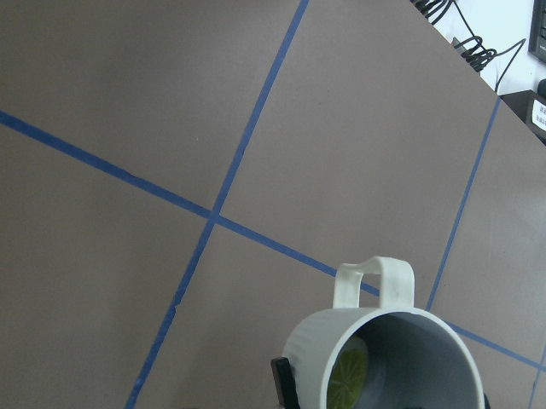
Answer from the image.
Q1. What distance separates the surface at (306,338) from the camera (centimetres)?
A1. Estimated at 23.9cm.

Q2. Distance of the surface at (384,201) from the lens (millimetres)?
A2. Roughly 565mm from the viewpoint.

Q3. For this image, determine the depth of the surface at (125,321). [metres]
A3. It's 0.394m away.

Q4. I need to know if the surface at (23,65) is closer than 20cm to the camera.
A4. no

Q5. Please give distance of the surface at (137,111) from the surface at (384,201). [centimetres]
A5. The distance is about 35.0cm.

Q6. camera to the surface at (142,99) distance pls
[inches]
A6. 15.4in or so.

